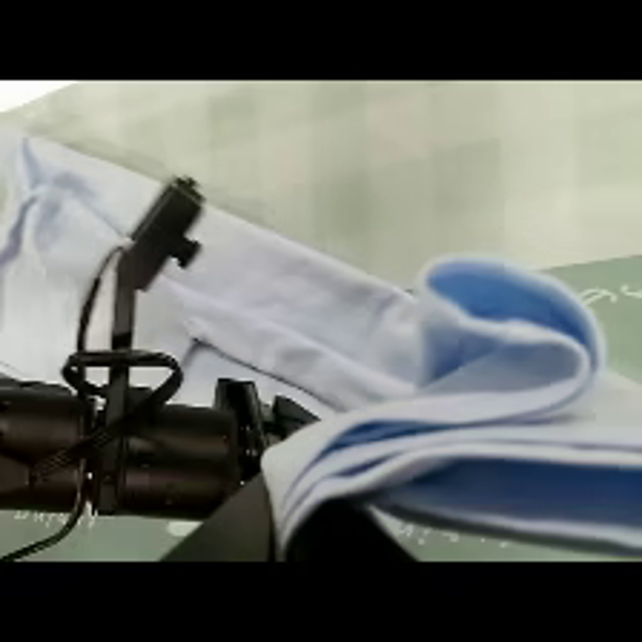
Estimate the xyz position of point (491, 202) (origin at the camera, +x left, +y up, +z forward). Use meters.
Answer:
(-0.123, 0.089, 0.379)

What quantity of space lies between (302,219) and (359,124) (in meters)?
0.069

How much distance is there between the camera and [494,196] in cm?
37.8

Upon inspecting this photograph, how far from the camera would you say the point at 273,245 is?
1.434 feet

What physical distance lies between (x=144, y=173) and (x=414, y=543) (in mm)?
330

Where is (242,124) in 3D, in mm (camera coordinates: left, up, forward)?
(26, 163, 460)

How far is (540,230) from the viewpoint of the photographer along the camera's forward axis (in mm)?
366

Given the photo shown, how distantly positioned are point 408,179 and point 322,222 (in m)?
0.061

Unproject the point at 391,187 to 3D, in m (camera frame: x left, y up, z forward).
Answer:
(-0.070, 0.105, 0.408)

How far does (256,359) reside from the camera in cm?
43.6

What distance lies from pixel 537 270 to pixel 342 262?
117mm

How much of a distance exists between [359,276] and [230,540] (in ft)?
0.959

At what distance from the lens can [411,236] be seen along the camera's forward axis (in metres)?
0.401

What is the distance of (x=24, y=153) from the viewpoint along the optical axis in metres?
0.553

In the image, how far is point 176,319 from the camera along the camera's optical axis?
0.462 m

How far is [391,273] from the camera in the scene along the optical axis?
406 millimetres

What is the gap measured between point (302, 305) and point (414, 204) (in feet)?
0.306

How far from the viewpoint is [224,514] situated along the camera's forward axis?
158mm
